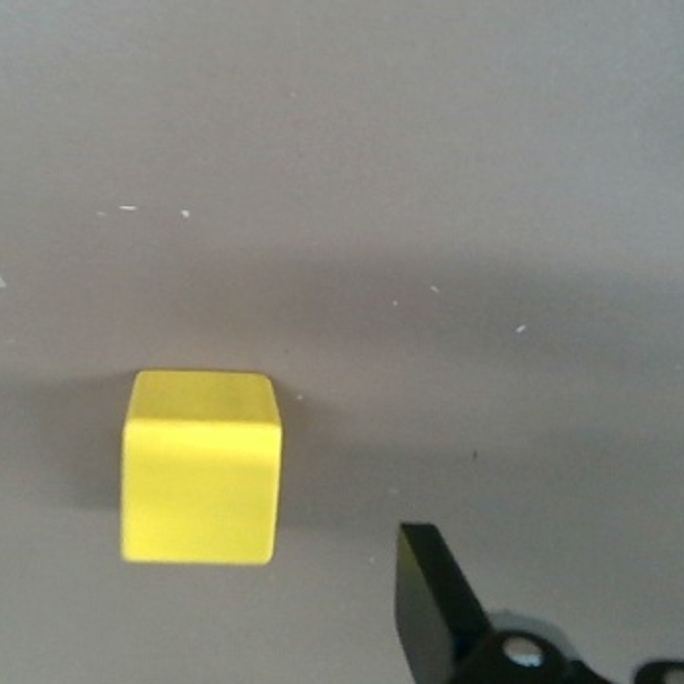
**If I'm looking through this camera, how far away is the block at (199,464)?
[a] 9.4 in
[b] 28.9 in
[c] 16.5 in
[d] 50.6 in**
a

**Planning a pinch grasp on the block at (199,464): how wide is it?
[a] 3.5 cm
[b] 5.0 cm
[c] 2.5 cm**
b

